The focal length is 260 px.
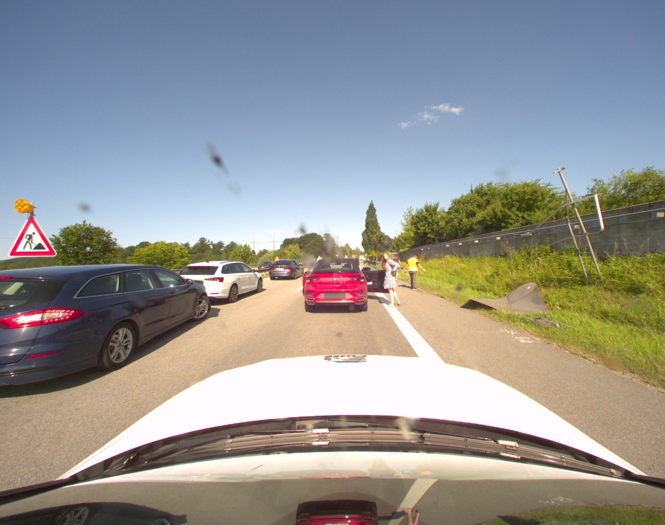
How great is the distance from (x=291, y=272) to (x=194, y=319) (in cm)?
1175

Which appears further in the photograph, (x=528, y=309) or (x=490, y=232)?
(x=490, y=232)

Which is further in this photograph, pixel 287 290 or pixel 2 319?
pixel 287 290

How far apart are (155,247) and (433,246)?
41.6 m

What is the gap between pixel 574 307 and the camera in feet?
22.5

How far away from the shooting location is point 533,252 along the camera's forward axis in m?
10.9

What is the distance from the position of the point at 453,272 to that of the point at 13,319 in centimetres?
1749

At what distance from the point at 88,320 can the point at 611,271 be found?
37.5ft

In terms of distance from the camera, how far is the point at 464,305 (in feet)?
26.3

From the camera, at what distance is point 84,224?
31672 millimetres

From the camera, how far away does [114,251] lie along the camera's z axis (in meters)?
33.7

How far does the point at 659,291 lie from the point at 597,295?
1205 millimetres

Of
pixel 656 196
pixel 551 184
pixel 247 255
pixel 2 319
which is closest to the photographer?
pixel 2 319

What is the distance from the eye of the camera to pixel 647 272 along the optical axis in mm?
6204

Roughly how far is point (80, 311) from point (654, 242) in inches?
501

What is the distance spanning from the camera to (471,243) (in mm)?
17263

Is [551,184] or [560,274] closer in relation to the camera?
[560,274]

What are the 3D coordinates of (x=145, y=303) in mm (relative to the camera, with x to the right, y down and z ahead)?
(-3021, 659, 4398)

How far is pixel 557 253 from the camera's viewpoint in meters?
9.31

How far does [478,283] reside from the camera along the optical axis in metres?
11.8

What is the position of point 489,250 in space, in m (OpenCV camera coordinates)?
(9.66, -0.76, 15.60)

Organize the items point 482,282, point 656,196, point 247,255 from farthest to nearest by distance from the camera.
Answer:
point 247,255
point 482,282
point 656,196

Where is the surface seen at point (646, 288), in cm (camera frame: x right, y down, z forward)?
(750, 62, 596)
